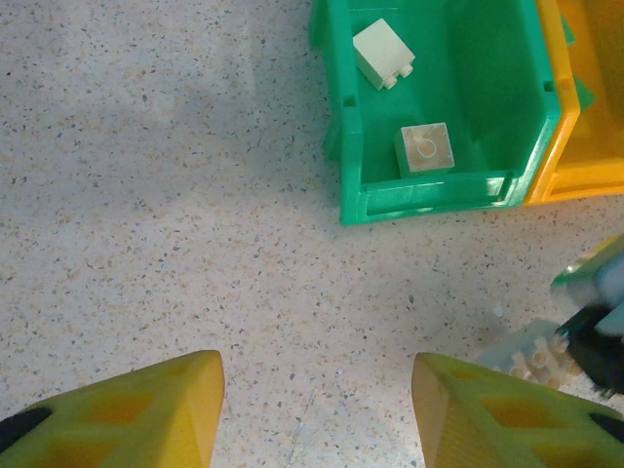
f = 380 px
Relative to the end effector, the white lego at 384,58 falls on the right.
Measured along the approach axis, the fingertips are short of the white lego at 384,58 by 0.230 m.
